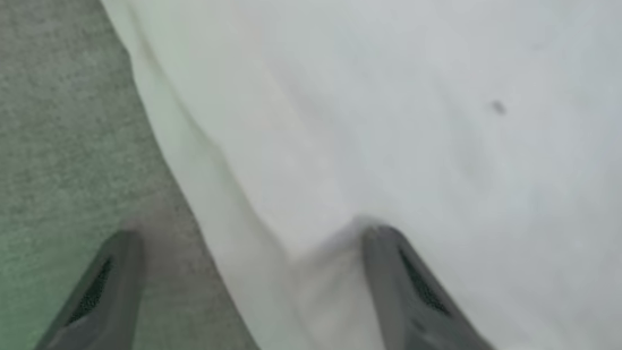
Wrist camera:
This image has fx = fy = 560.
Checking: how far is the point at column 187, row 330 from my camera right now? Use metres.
~0.117 metres
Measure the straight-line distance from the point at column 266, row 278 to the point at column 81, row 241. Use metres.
~0.040 metres
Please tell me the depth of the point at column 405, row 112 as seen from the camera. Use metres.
~0.123 metres
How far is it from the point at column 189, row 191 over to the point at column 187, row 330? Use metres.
~0.029 metres
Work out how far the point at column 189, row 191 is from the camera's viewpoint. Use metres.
~0.119 metres
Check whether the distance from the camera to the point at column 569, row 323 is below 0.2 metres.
Yes
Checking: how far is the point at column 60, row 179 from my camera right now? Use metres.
~0.114 metres
